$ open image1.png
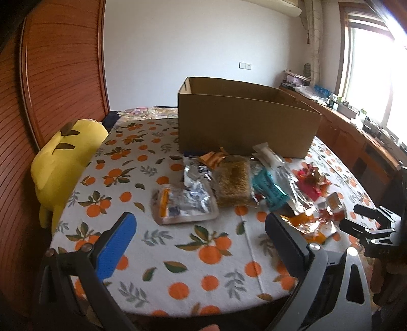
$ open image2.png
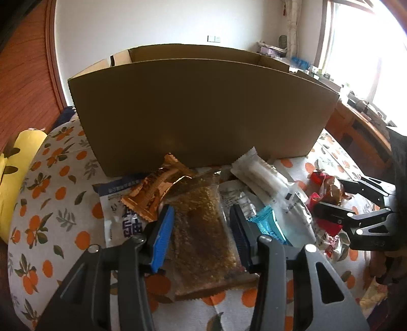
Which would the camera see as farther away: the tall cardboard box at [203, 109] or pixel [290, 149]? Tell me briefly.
Pixel [290, 149], I'd say.
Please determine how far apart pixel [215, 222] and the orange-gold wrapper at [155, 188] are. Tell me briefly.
About 5.8 cm apart.
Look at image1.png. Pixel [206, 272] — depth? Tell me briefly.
About 14.4 cm.
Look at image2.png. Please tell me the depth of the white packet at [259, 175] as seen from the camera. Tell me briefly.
14.3 cm.
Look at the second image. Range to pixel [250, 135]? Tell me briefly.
About 15.9 cm from the camera.
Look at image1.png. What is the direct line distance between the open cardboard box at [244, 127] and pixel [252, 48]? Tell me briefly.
205.2 cm or so.
